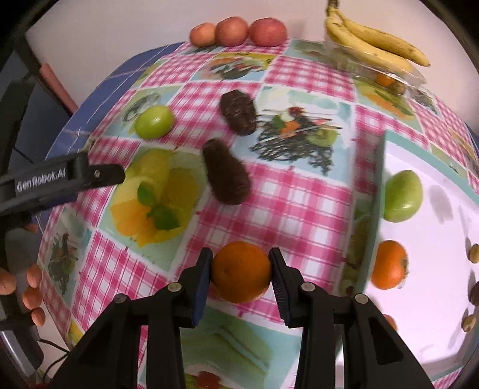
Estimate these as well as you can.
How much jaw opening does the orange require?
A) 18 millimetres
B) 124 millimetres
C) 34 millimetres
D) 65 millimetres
C)
